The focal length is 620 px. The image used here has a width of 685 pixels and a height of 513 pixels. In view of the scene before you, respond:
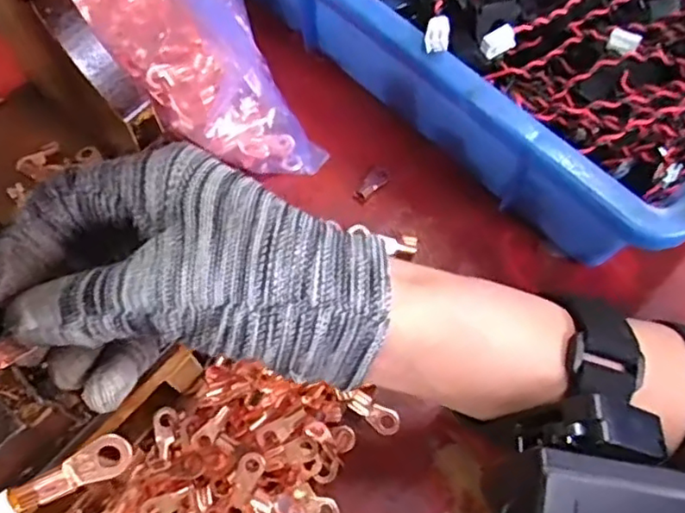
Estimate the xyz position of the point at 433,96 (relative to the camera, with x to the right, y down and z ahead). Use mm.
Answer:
(42, -76, 301)

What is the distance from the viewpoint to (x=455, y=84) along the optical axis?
27.8cm

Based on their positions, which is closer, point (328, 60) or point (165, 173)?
point (165, 173)

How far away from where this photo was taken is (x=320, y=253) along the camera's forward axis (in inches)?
7.25

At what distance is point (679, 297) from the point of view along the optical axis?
0.32 meters

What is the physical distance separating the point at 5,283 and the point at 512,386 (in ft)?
0.55

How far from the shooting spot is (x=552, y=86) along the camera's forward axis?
332 mm

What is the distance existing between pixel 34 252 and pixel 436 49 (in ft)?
0.62

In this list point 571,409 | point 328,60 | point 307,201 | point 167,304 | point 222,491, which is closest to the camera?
point 167,304

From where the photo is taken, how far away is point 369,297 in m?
0.18

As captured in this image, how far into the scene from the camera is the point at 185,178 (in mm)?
190

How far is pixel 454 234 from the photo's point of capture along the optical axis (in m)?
0.34

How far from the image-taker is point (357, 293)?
181mm

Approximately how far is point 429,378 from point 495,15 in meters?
0.21

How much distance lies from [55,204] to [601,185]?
8.16 inches

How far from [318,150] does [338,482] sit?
18.0 cm

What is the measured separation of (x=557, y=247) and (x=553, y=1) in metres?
0.12

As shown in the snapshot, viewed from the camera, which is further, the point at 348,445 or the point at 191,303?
the point at 348,445

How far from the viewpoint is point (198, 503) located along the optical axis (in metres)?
0.27

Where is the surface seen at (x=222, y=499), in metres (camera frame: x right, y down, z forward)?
(-0.053, 0.107, 0.266)

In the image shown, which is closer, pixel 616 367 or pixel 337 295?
pixel 337 295

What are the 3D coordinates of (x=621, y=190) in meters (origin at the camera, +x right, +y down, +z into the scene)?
(0.110, -0.026, 0.256)

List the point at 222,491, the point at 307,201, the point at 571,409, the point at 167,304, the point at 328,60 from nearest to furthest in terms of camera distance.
the point at 167,304 < the point at 571,409 < the point at 222,491 < the point at 307,201 < the point at 328,60
